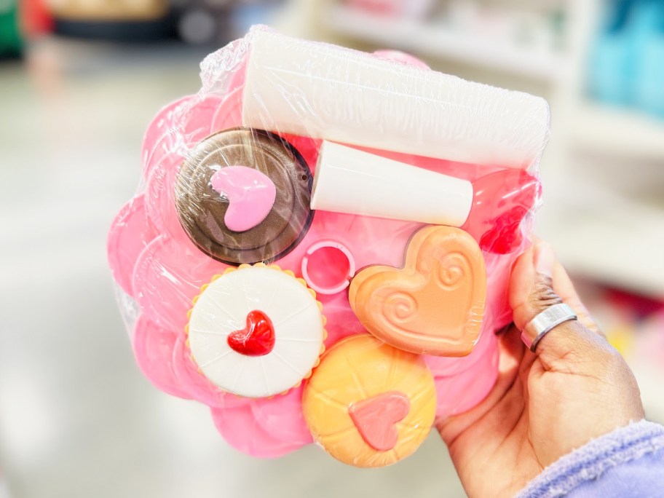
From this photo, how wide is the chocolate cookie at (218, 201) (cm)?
5.3 centimeters

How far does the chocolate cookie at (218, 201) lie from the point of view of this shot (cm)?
33.6 centimeters

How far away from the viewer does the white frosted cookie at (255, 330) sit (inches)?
13.4 inches

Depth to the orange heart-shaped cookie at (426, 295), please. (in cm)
34.4 centimeters

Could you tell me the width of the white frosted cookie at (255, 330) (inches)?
2.1 inches

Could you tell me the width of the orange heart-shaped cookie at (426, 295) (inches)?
2.0 inches

